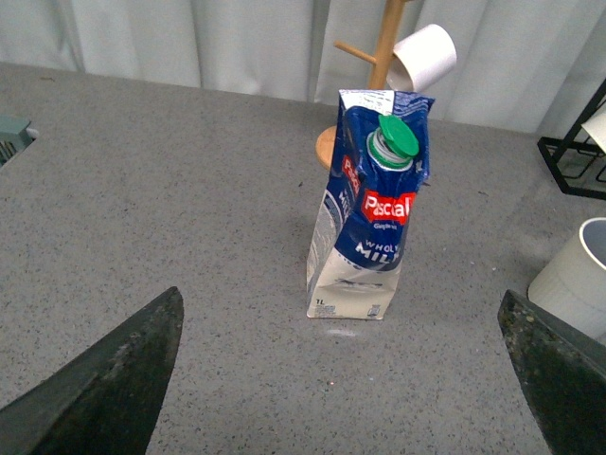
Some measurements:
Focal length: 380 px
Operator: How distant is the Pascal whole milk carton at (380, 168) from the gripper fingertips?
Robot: 6.0 in
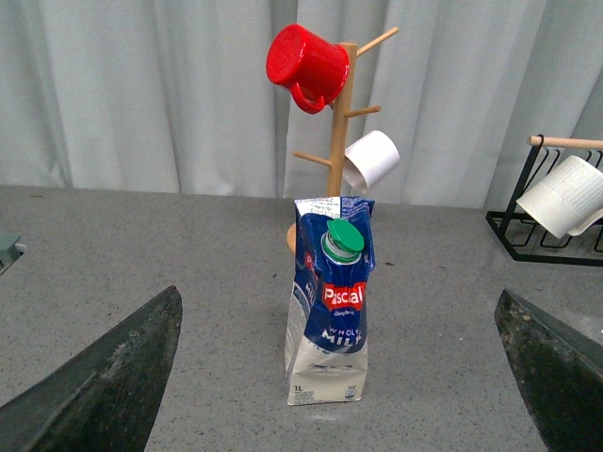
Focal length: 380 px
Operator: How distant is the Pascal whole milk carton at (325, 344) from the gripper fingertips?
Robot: 8.1 in
